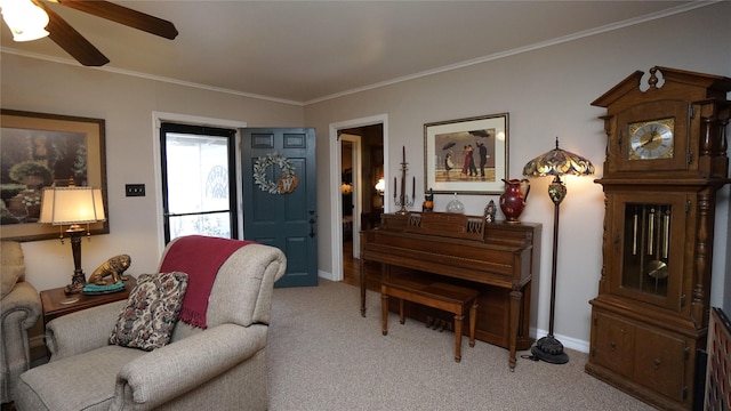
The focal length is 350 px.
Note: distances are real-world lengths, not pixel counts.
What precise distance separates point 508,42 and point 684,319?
7.22ft

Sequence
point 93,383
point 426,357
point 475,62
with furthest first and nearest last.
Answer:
point 475,62 > point 426,357 > point 93,383

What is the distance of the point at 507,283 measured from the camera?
2.44 meters

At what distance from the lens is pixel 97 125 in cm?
322

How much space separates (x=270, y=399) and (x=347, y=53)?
268 centimetres

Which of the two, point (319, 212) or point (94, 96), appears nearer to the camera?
point (94, 96)

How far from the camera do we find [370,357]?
2666mm

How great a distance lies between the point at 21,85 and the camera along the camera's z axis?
2881mm

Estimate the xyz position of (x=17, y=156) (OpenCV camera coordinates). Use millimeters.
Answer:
(-2806, -392, 2826)

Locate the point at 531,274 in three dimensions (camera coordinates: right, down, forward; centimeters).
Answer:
(130, 54, 275)

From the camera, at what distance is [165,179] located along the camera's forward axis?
3.79 m

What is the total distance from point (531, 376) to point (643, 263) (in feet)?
3.39

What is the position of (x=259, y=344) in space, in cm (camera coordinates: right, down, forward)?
(-55, 72, 182)

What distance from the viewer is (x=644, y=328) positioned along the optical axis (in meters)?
2.12

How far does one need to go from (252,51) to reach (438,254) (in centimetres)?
228

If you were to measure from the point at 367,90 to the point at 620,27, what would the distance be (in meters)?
2.40

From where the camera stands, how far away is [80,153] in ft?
10.3

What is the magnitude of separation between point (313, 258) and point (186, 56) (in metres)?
2.60

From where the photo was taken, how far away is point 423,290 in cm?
282

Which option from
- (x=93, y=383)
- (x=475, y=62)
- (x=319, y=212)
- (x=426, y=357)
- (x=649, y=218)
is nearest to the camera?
(x=93, y=383)

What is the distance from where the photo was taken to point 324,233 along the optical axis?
473 cm

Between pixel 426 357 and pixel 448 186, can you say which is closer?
pixel 426 357

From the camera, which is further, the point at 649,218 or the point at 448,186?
the point at 448,186
